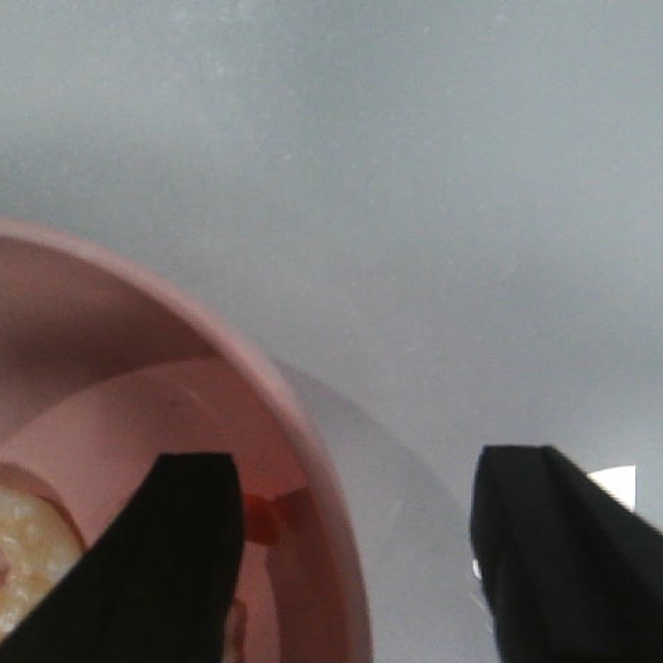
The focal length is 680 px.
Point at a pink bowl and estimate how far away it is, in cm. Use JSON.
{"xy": [60, 365], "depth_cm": 15.4}
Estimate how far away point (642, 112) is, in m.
0.153
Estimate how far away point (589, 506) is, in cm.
8.6
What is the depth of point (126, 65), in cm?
17.2
